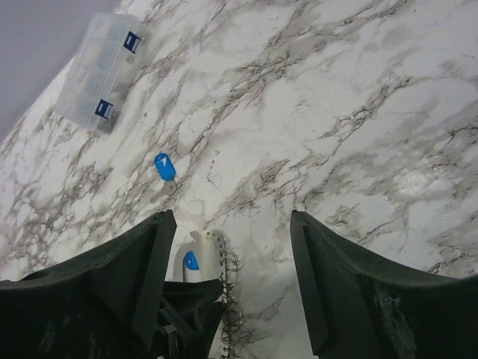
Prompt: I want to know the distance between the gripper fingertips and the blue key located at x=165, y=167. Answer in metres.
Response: 0.290 metres

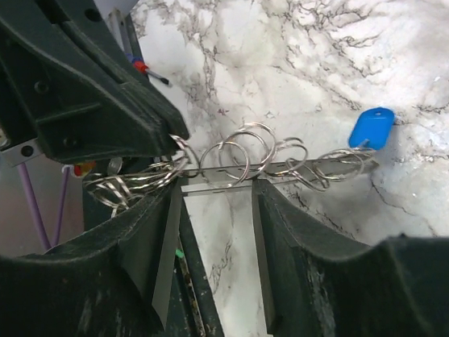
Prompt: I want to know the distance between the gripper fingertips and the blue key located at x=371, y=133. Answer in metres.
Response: 0.107 metres

